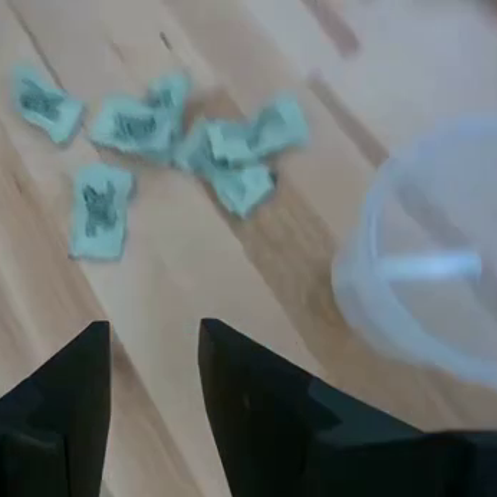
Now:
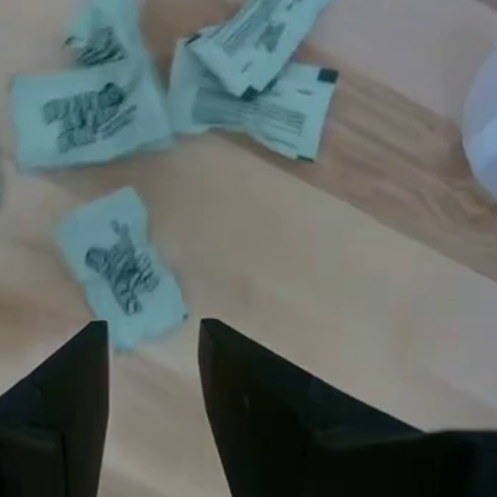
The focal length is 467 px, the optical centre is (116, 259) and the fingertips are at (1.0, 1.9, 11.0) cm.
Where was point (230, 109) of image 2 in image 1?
[209, 166]
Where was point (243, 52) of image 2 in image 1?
[232, 141]
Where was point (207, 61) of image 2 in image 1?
[210, 136]
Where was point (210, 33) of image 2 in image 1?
[220, 123]
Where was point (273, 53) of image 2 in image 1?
[250, 150]
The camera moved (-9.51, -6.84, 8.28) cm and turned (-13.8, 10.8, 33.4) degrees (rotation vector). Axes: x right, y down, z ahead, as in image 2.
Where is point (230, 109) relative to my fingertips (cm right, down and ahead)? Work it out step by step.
Same point in image 1: (209, 166)
Lens distortion: small
Corrected for the turn = (209, 166) rotated by (13.8, -10.8, -33.4) degrees = (23, 34)
Disparity in x = 23 - 230 = -207 px
Pixels from centre = 23 - 116 = -93 px
Depth = (focal length * move right - pixels from centre * move ahead) / disparity = (467 * (-9.51) - (-93) * 8.28) / (-207) = (-4441.17 - (-770.04)) / (-207) = -3671.13 / (-207) = 17.7 cm
Right of the camera = (x - centre x) * depth / focal length = (230 - 116) * 17.7 / 467 = 4.3 cm
Down from the camera = (y - centre y) * depth / focal length = (109 - 259) * 17.7 / 467 = -5.7 cm
From the fingertips = (right, down, depth) - fingertips = (4.3, -5.7, 17.7) - (1.0, 1.9, 11.0) = (3.3, -7.6, 6.7) cm
Is that point where the fingertips would close? no
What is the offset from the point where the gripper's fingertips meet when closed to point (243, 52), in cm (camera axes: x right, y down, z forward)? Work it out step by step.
Same point in image 1: (232, 141)
Lens distortion: small
Corrected for the turn = (232, 141) rotated by (13.8, -10.8, -33.4) degrees = (29, -5)
Disparity in x = 29 - 243 = -214 px
Pixels from centre = 29 - 116 = -87 px
Depth = (focal length * move right - pixels from centre * move ahead) / disparity = (467 * (-9.51) - (-87) * 8.28) / (-214) = (-4441.17 - (-720.36)) / (-214) = -3720.81 / (-214) = 17.4 cm
Right of the camera = (x - centre x) * depth / focal length = (243 - 116) * 17.4 / 467 = 4.7 cm
Down from the camera = (y - centre y) * depth / focal length = (52 - 259) * 17.4 / 467 = -7.7 cm
From the fingertips = (right, down, depth) - fingertips = (4.7, -7.7, 17.4) - (1.0, 1.9, 11.0) = (3.7, -9.6, 6.4) cm
Is that point where the fingertips would close? no
